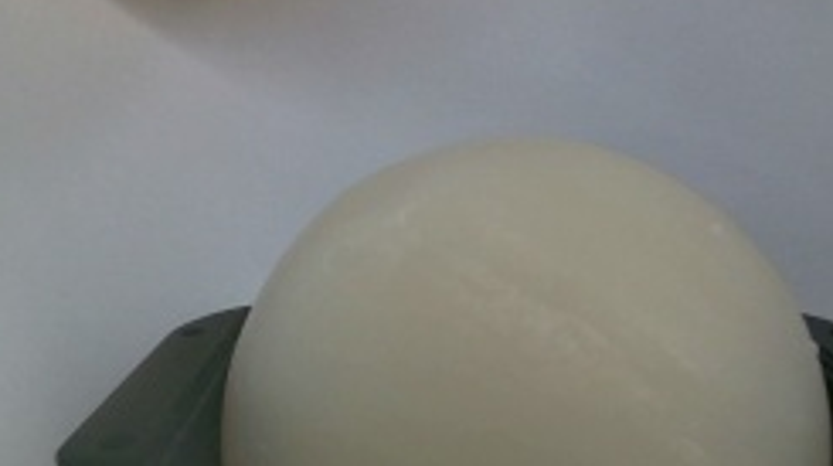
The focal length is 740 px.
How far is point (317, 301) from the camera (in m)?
0.074
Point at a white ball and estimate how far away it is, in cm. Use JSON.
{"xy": [528, 433], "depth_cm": 6.7}
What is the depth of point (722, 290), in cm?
7.3
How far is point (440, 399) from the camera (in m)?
0.069
